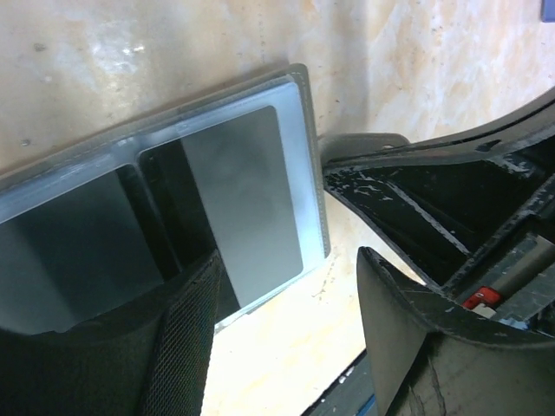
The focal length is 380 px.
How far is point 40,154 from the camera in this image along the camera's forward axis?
0.11m

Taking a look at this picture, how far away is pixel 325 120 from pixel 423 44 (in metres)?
0.10

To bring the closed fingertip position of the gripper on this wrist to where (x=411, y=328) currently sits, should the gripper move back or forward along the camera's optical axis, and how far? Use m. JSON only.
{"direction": "back", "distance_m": 0.069}

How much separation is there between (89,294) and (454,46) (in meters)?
0.27

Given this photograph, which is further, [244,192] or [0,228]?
[244,192]

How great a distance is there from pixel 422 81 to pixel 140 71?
18.8cm

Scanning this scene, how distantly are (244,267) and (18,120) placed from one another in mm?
96

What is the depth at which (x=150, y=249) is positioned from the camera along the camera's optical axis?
0.425 feet

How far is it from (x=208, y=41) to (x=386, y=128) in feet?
0.43

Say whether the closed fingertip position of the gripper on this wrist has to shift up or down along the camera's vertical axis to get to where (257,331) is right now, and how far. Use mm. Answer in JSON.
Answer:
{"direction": "down", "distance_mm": 47}

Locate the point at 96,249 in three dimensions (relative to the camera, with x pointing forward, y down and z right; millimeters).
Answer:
(118, 13, -56)

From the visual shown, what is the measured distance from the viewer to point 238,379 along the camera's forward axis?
201 mm

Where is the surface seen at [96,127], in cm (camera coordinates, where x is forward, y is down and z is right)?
(11.8, -2.5, -5.6)

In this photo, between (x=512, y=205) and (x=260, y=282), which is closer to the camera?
(x=512, y=205)

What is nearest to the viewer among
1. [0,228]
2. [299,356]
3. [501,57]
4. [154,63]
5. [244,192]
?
[0,228]

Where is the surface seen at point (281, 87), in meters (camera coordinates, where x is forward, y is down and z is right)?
(0.143, -0.046, 0.002)

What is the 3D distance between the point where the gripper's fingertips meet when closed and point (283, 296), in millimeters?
65

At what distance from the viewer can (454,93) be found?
27.8cm

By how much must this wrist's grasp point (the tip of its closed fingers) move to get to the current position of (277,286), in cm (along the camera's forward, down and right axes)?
(3.2, 1.9, -0.5)

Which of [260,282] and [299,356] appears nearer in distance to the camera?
[260,282]

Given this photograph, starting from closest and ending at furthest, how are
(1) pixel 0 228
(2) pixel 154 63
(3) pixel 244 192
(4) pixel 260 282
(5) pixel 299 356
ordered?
(1) pixel 0 228 < (2) pixel 154 63 < (3) pixel 244 192 < (4) pixel 260 282 < (5) pixel 299 356

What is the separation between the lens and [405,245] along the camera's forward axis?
0.569ft

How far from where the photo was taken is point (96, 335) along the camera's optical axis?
0.225ft

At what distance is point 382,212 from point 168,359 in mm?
123

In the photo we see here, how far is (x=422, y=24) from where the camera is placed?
0.731ft

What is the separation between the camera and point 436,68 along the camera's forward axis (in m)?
0.25

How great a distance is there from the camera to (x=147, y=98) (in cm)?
12.6
